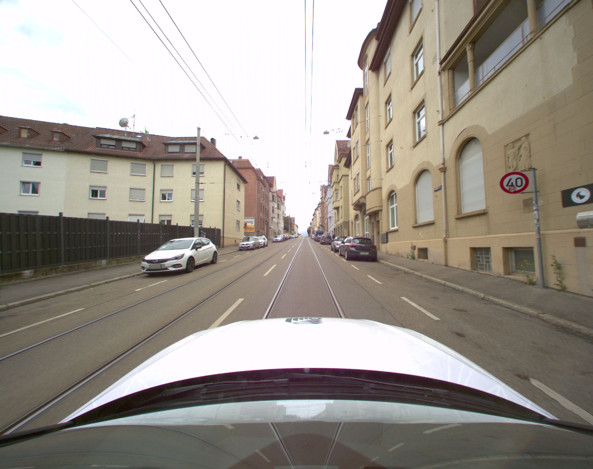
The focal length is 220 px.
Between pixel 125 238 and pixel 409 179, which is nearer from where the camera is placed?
pixel 125 238

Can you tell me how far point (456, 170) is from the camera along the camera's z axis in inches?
350

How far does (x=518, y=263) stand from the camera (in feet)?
20.4

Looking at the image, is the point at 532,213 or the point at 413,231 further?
the point at 413,231

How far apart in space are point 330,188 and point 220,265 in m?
42.0

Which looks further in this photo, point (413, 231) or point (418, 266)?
point (413, 231)

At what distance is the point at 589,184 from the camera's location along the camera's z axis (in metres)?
4.69

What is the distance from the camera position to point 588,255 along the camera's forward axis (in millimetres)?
4633

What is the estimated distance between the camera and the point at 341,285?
21.9 feet

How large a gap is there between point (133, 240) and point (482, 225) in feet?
51.1

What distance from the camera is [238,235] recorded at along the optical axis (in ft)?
98.9

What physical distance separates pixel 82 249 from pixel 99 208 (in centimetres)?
1866

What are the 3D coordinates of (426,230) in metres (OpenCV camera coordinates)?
(6.22, -0.14, 10.96)

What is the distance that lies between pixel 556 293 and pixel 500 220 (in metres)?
2.50

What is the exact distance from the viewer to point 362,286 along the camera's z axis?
21.6 ft

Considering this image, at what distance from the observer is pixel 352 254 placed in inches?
506

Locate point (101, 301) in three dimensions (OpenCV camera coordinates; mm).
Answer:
(-4915, 1644, 5464)

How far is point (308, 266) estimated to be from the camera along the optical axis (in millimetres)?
10831

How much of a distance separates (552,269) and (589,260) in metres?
0.73

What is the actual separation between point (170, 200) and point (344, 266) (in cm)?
2213

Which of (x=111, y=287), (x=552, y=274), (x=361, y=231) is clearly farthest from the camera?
(x=361, y=231)

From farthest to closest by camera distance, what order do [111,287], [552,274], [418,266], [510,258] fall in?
[418,266] > [111,287] > [510,258] > [552,274]

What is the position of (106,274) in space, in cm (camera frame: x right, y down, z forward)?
(-777, 161, 886)
